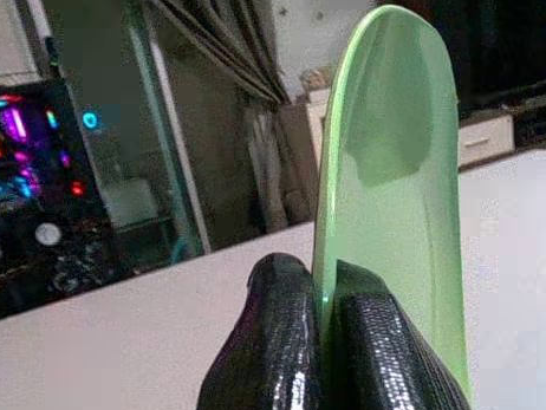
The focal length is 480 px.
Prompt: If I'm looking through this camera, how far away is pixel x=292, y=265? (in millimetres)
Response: about 83 mm

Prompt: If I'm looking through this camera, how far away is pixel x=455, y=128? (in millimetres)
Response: about 196 mm

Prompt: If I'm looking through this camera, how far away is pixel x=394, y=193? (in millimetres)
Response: about 173 mm

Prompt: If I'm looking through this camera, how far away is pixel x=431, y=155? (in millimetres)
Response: about 192 mm

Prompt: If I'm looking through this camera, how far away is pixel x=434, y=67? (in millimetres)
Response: about 176 mm

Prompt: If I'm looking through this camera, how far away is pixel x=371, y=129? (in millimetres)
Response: about 158 mm

